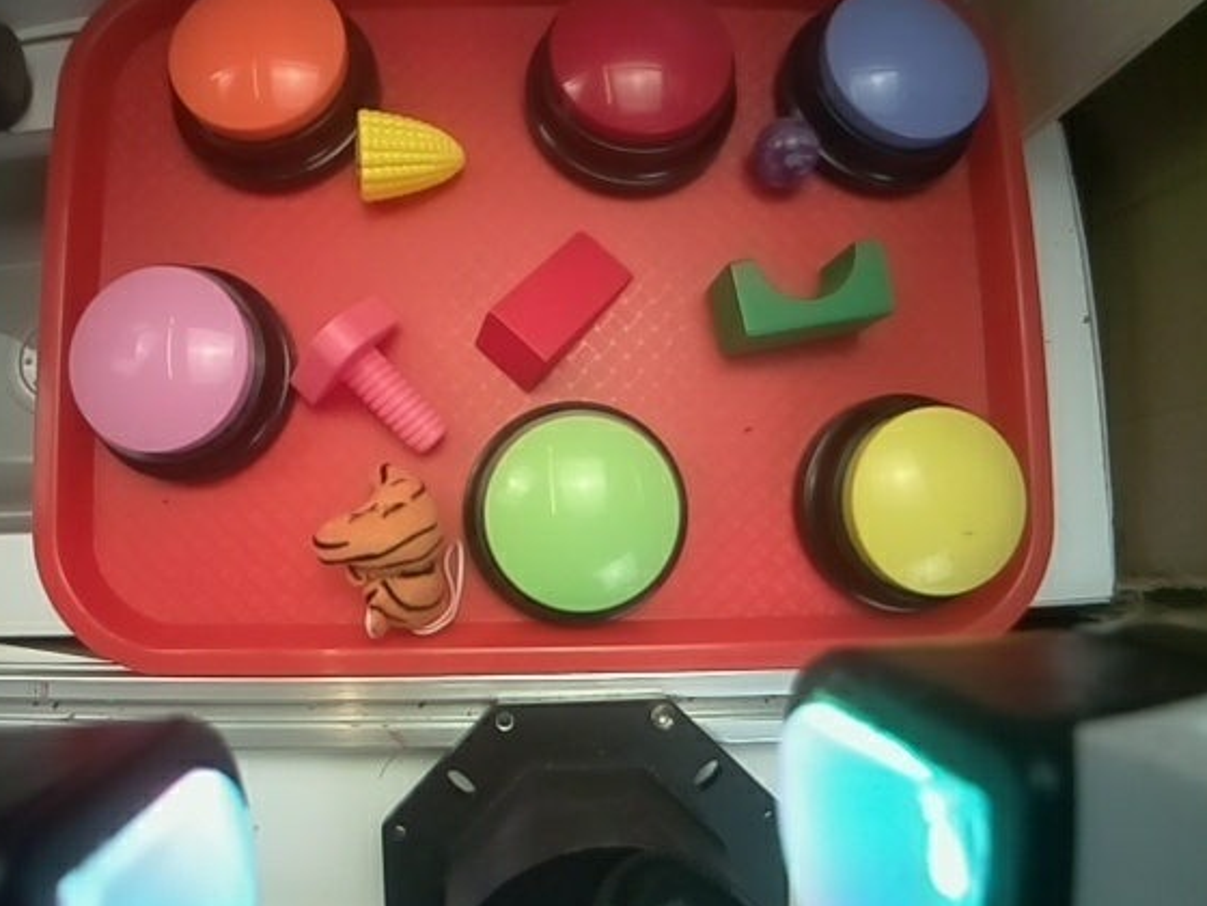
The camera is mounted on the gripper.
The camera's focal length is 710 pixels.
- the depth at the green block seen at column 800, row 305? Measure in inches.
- approx. 10.3 inches
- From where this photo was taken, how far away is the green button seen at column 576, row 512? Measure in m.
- approx. 0.255 metres
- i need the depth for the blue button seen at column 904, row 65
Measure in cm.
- approx. 26.2 centimetres
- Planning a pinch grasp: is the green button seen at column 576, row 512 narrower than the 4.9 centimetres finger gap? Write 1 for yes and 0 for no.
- 0
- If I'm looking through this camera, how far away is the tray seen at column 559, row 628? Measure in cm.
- approx. 28.2 centimetres
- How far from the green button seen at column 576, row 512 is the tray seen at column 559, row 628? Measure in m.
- approx. 0.053 metres
